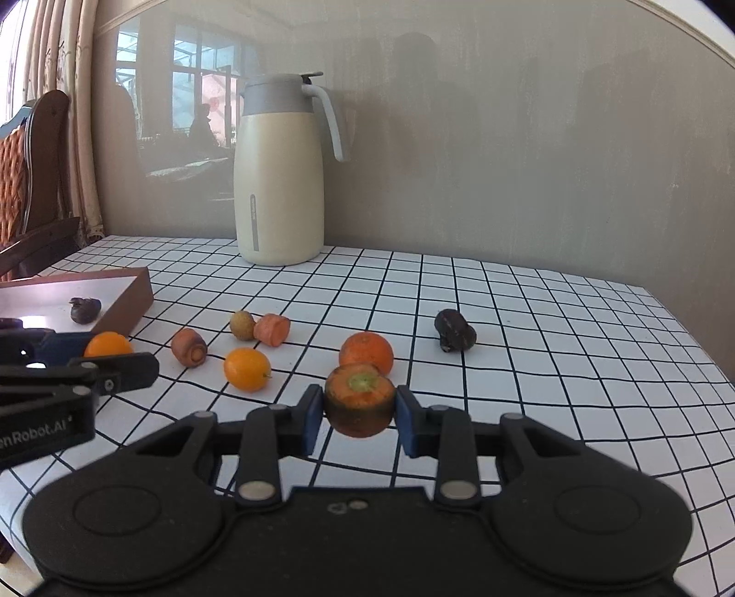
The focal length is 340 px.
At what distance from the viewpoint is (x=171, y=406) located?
9.06 inches

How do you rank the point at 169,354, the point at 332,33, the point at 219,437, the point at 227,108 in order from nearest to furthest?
1. the point at 219,437
2. the point at 169,354
3. the point at 332,33
4. the point at 227,108

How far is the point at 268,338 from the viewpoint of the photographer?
0.296 m

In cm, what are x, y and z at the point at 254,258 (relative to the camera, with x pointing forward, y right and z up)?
(46.6, -14.8, 7.5)

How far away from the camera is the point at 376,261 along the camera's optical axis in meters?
0.501

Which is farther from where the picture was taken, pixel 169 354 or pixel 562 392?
pixel 169 354

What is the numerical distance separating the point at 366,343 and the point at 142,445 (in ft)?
0.655

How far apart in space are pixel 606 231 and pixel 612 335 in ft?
0.780

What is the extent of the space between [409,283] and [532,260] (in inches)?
9.66

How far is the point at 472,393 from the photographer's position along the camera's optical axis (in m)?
0.257

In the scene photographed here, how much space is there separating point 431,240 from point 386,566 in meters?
0.537

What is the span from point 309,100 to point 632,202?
544 mm

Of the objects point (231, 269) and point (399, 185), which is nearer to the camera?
point (231, 269)

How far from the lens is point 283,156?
403mm

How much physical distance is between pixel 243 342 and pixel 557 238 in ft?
1.627

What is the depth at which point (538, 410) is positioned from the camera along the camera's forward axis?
23.6cm

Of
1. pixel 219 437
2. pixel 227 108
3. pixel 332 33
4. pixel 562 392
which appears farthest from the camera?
pixel 227 108

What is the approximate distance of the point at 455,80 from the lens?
41.7 cm

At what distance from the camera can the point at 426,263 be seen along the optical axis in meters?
0.495

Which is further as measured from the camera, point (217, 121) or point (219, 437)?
point (217, 121)

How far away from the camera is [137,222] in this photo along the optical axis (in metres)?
0.647

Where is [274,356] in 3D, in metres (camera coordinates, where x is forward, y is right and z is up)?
(0.294, -0.074, -0.039)

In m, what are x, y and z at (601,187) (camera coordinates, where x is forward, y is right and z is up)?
(0.432, 0.398, 0.205)
